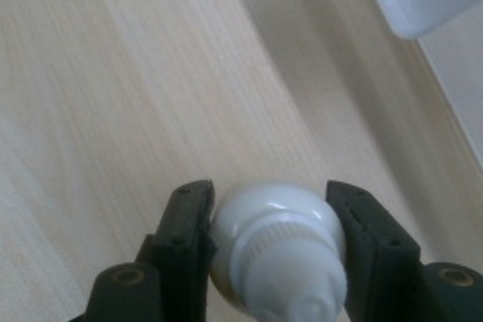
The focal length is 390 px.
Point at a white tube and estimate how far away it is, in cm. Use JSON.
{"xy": [281, 258], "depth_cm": 7.1}
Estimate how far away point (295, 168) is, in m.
0.152
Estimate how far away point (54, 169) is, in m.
0.144
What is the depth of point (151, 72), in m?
0.147
